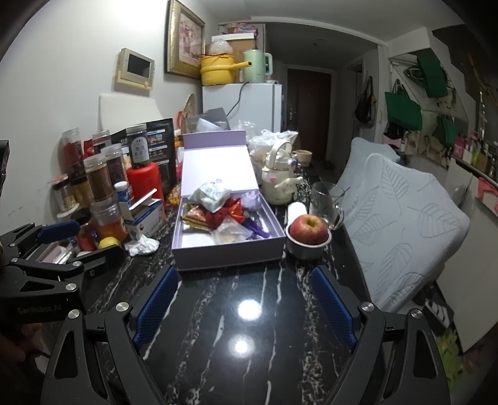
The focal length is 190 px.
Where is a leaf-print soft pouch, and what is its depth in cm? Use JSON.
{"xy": [212, 195], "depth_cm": 46.7}
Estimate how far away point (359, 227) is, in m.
0.537
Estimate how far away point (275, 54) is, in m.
2.459
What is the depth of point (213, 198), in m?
0.462
